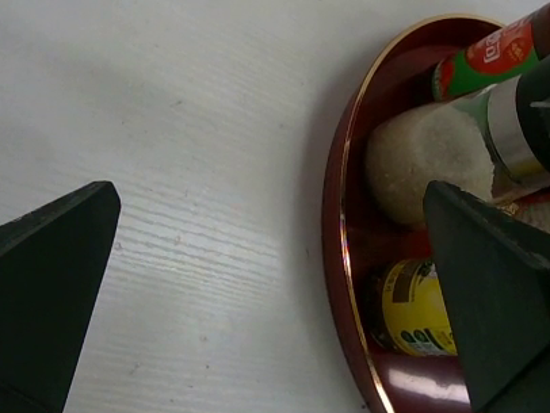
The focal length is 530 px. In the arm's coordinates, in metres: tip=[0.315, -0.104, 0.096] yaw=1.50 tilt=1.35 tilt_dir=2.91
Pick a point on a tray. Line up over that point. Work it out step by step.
Tray: at (417, 398)
Where the gripper would land: (158, 245)
Offset right in the picture ≈ 0.137 m
Offset up in the picture ≈ -0.060 m
Picture right, in the arm's axes = (cos(yaw), sin(yaw)) = (cos(1.50), sin(1.50)) = (0.071, 0.997)
Picture up, in the arm's axes = (-sin(yaw), cos(yaw)) = (-0.997, 0.071)
Move = offset right × picture right + offset up × picture up = 0.137 × (0.071, 0.997) + (-0.060) × (-0.997, 0.071) = (0.070, 0.132) m
New position = tip + move = (0.315, -0.104) + (0.070, 0.132) = (0.385, 0.028) m
Distance to move = √(0.070² + 0.132²) = 0.149 m
Lined up already (within 0.02 m)? 0.149 ≥ 0.02, so no
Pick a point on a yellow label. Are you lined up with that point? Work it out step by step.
Yellow label: at (413, 309)
Where the gripper would land: (158, 245)
Offset right in the picture ≈ 0.102 m
Offset up in the picture ≈ -0.024 m
Picture right, in the arm's axes = (cos(yaw), sin(yaw)) = (cos(1.50), sin(1.50)) = (0.071, 0.997)
Picture up, in the arm's axes = (-sin(yaw), cos(yaw)) = (-0.997, 0.071)
Move = offset right × picture right + offset up × picture up = 0.102 × (0.071, 0.997) + (-0.024) × (-0.997, 0.071) = (0.031, 0.100) m
New position = tip + move = (0.315, -0.104) + (0.031, 0.100) = (0.346, -0.004) m
Distance to move = √(0.031² + 0.100²) = 0.105 m
Lined up (within 0.02 m)? 0.105 ≥ 0.02, so no
